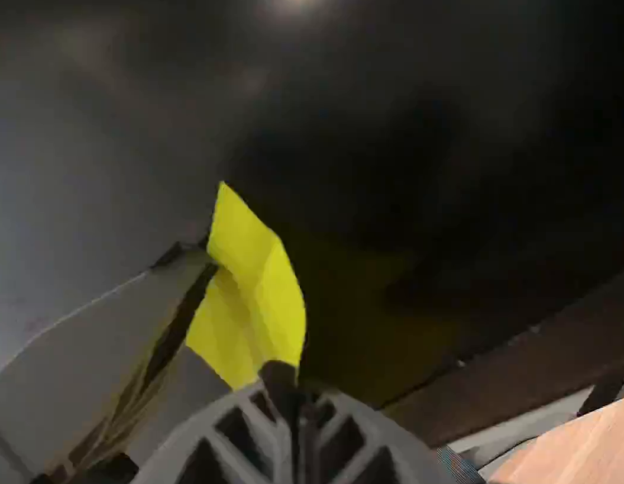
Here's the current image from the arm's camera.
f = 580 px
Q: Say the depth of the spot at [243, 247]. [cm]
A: 13.2
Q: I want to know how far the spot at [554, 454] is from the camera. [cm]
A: 62.5
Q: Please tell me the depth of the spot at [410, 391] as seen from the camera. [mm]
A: 112
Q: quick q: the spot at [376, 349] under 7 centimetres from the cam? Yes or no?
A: no
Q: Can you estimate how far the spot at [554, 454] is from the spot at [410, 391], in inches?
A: 23.9
